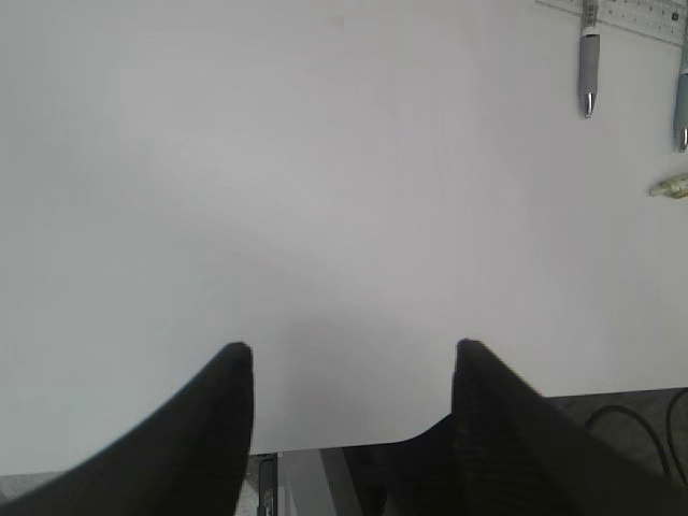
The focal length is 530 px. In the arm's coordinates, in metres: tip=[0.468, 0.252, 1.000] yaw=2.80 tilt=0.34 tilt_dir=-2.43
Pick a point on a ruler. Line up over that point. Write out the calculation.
Ruler: pixel (653, 18)
Spot straight below the gripper: (288, 261)
Error right in the image ≈ 0.257 m
Error up in the image ≈ 0.172 m
Image right, in the arm's axes = (cos(yaw), sin(yaw)) = (cos(2.80), sin(2.80)) = (-0.942, 0.335)
Image up, in the arm's axes = (-sin(yaw), cos(yaw)) = (-0.335, -0.942)
Move = error right × image right + error up × image up = 0.257 × (-0.942, 0.335) + 0.172 × (-0.335, -0.942) = (-0.300, -0.076) m
New position = tip + move = (0.468, 0.252) + (-0.300, -0.076) = (0.168, 0.176) m
Length of the move = √((-0.300)² + (-0.076)²) = 0.309 m
Already lined up (within 0.02 m)? 0.309 ≥ 0.02, so no
